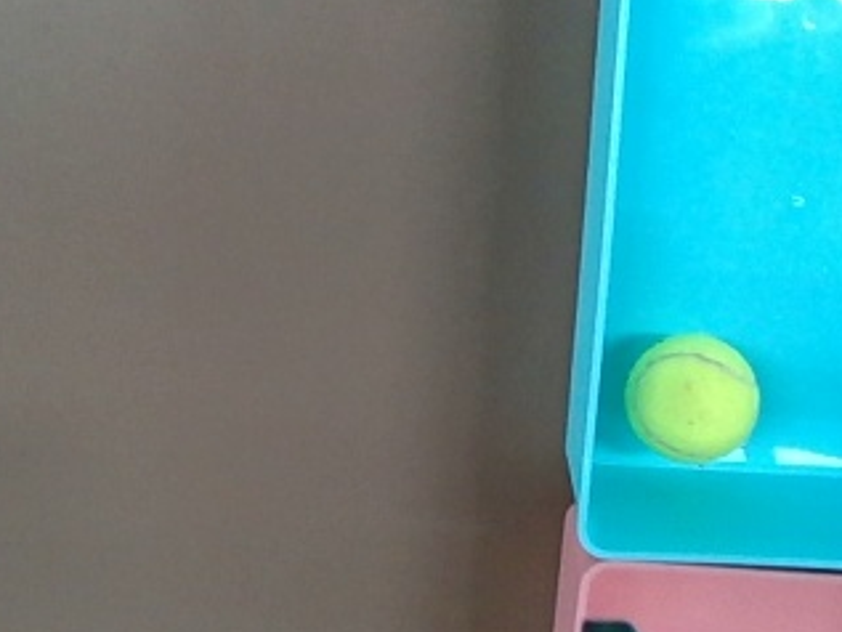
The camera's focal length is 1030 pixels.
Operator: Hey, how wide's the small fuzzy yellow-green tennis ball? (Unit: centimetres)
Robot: About 6.4 cm
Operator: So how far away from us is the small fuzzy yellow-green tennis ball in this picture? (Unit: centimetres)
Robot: About 50.3 cm
